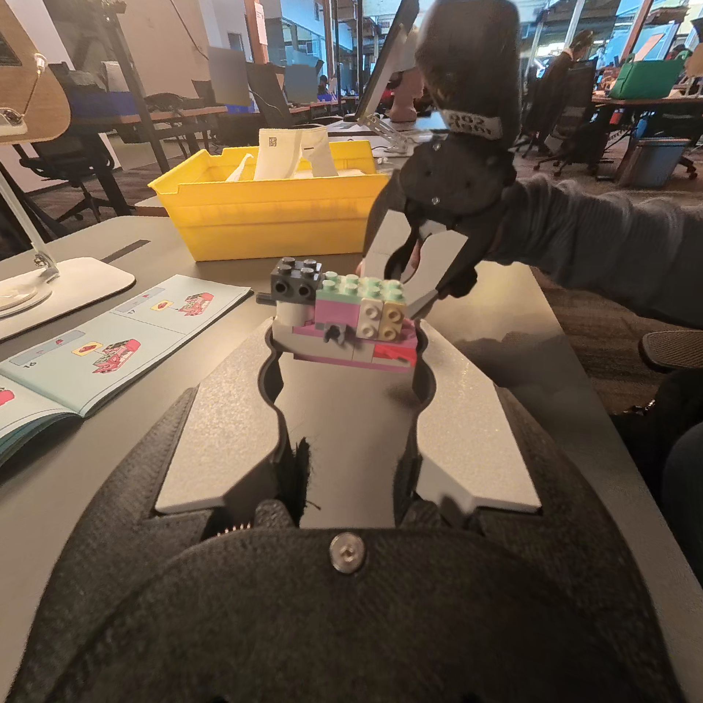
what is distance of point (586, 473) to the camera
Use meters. 0.174m
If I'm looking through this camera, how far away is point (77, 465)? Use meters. 0.187m
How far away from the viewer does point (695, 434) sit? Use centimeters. 23.6cm
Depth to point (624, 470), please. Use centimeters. 17.5cm
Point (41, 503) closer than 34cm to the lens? yes
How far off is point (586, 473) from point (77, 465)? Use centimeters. 31.3cm
